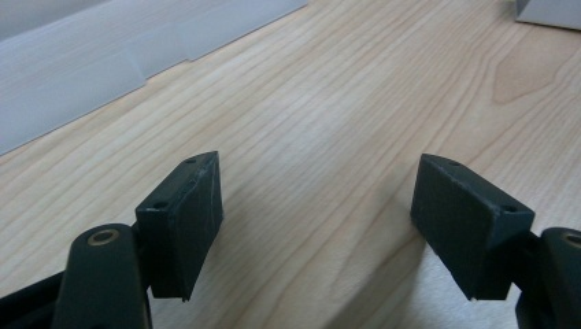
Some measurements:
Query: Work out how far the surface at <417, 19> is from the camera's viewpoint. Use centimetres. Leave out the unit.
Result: 15.3
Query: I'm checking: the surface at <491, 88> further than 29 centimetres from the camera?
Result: No.
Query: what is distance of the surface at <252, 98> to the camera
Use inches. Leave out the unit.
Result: 5.1
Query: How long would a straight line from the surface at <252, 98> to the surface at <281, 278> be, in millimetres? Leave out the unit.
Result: 75
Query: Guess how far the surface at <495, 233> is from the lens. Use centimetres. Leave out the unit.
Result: 6.1
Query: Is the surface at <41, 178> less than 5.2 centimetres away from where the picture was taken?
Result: No.
